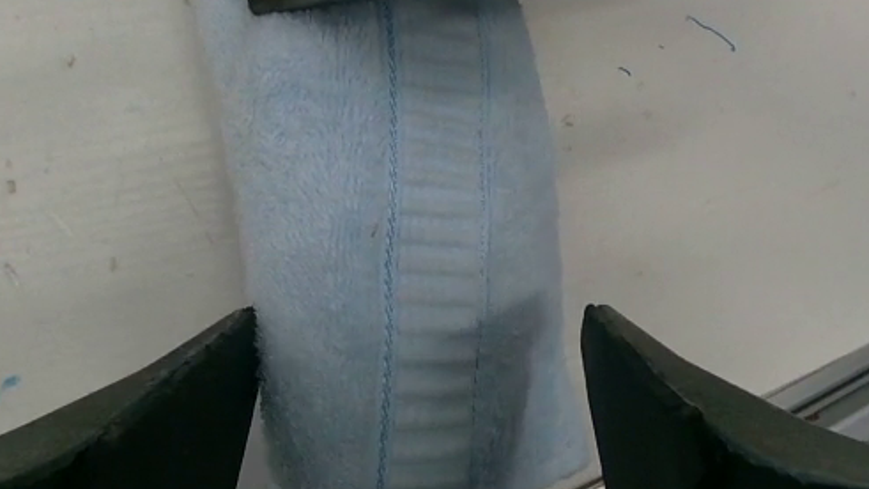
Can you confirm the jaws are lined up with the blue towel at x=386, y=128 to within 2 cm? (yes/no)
no

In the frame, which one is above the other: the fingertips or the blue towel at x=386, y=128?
the blue towel at x=386, y=128

